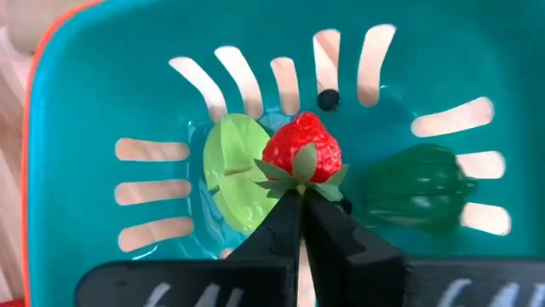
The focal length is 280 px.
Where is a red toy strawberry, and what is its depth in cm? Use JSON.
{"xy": [301, 165], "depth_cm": 10.6}
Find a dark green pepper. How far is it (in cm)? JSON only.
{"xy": [419, 187], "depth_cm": 14.0}
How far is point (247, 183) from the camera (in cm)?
14.7
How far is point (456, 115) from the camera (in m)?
0.15
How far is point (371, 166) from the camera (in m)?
0.17
